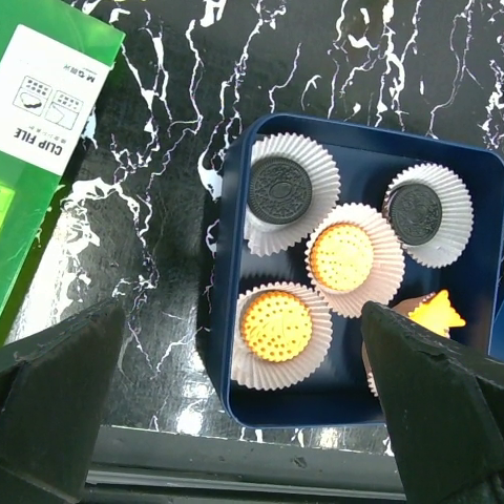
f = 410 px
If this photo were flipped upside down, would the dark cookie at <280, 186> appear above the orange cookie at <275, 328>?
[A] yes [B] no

[B]

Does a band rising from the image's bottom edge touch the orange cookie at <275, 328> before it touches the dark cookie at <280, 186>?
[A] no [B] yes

[B]

